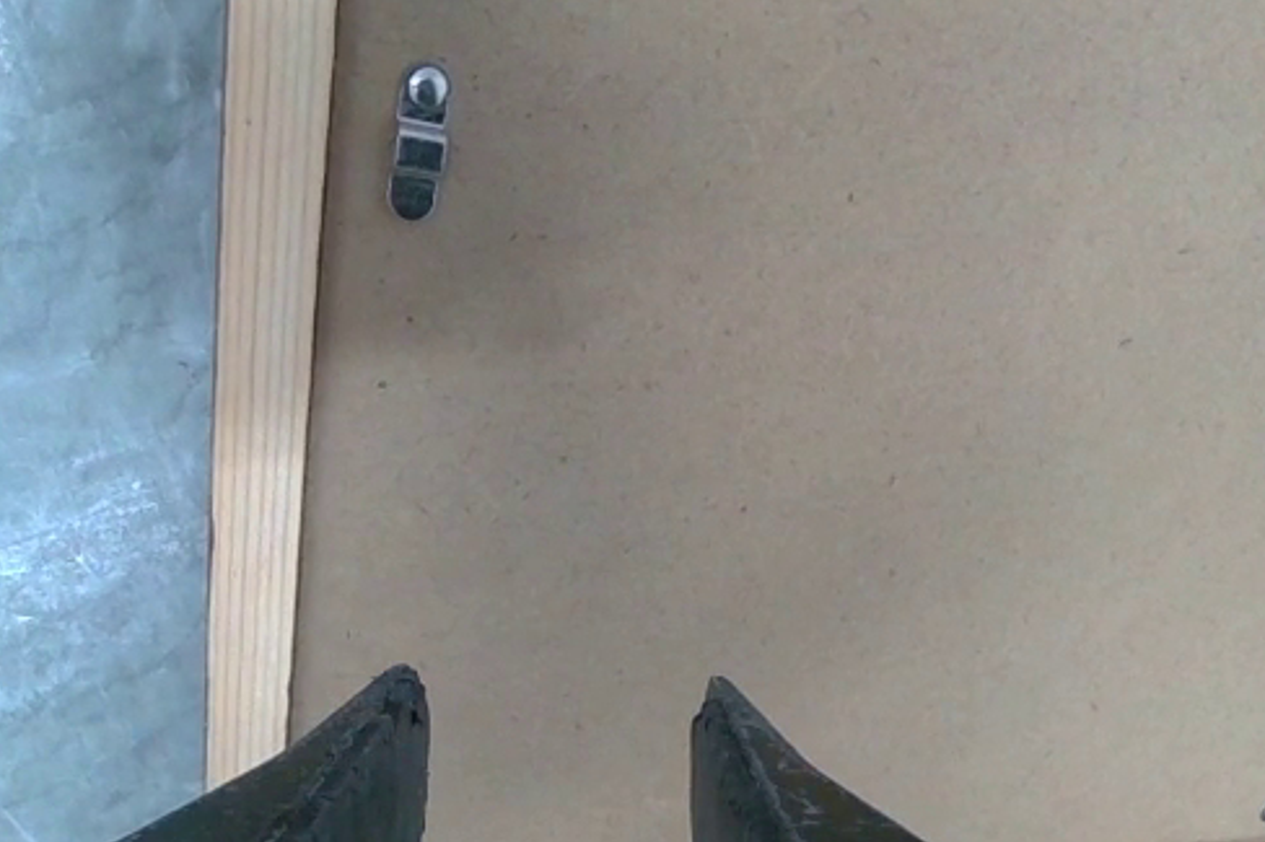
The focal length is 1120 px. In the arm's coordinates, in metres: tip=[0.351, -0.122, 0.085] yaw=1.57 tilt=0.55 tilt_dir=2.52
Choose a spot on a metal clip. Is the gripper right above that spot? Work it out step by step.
Metal clip: pixel (421, 102)
Going straight down, the gripper lands at: (449, 501)
Error right in the image ≈ -0.002 m
Error up in the image ≈ 0.070 m
Image right, in the arm's axes = (cos(yaw), sin(yaw)) = (cos(1.57), sin(1.57)) = (0.001, 1.000)
Image up, in the arm's axes = (-sin(yaw), cos(yaw)) = (-1.000, 0.001)
Move = error right * image right + error up * image up = -0.002 * (0.001, 1.000) + 0.070 * (-1.000, 0.001) = (-0.070, -0.002) m
Target = tip + move = (0.351, -0.122) + (-0.070, -0.002) = (0.281, -0.124) m
Length of the move = sqrt((-0.070)^2 + (-0.002)^2) = 0.070 m
Lined up (within 0.02 m)? 0.070 >= 0.02, so no
